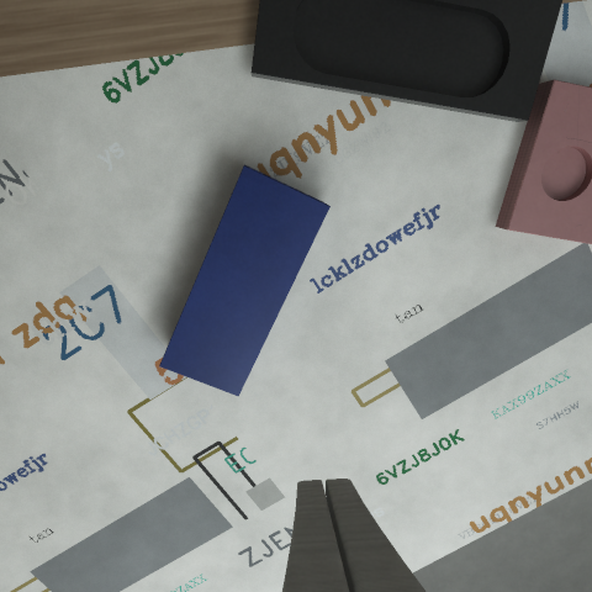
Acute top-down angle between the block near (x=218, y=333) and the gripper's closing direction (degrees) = 64
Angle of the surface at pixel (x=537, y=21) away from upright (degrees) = 90
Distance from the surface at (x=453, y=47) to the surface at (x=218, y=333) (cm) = 21.2
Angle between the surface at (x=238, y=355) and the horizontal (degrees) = 0
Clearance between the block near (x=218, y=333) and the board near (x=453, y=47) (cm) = 4.9
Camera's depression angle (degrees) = 72
